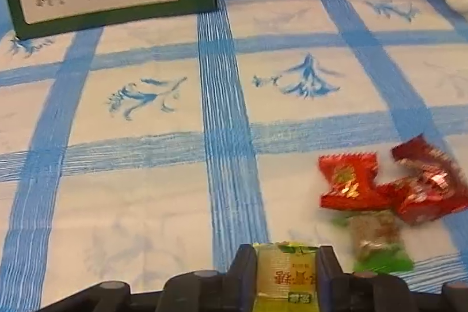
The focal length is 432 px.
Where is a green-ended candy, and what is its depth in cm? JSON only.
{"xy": [378, 242], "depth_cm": 19.9}
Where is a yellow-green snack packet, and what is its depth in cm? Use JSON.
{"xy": [285, 294], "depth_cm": 13.0}
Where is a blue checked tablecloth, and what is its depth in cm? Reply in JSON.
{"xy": [150, 156], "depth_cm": 25.1}
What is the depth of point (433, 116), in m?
0.285
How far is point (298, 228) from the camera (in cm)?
21.8
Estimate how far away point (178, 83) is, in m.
0.304
